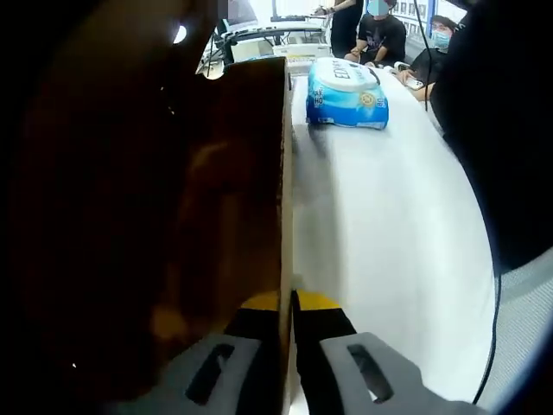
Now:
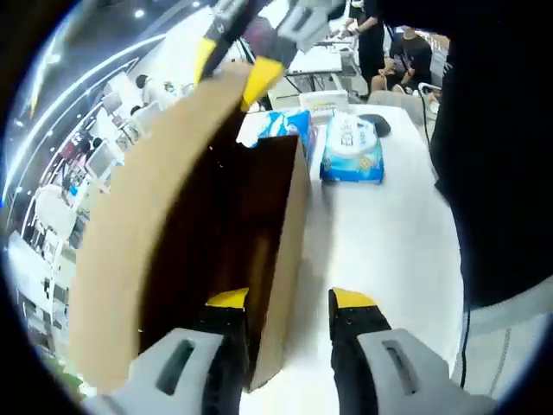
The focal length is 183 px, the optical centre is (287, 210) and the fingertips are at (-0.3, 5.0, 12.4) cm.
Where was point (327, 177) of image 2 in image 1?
[316, 118]
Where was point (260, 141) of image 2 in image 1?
[227, 68]
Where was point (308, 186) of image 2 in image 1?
[291, 130]
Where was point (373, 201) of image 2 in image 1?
[376, 148]
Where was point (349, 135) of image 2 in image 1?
[343, 71]
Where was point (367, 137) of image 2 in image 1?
[365, 75]
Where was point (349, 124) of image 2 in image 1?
[340, 63]
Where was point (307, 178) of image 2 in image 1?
[290, 120]
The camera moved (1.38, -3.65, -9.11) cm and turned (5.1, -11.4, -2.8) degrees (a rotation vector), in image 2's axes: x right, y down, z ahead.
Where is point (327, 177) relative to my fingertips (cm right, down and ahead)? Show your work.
Same point in image 1: (316, 118)
Lens distortion: too large to triangulate
Estimated depth ~ 28.2 cm
Right of the camera ~ 6.3 cm
Down from the camera ~ -5.2 cm
From the fingertips = (right, down, depth) - fingertips = (6.3, -5.2, 28.2) - (-0.3, 5.0, 12.4) = (6.6, -10.2, 15.8) cm
Between the fingers? no
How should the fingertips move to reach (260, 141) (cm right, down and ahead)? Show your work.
Same point in image 1: (227, 68)
Lens distortion: too large to triangulate
Estimated depth ~ 24.3 cm
Right of the camera ~ -3.8 cm
Down from the camera ~ -9.7 cm
From the fingertips = (right, down, depth) - fingertips = (-3.8, -9.7, 24.3) - (-0.3, 5.0, 12.4) = (-3.5, -14.7, 11.9) cm
Between the fingers? no
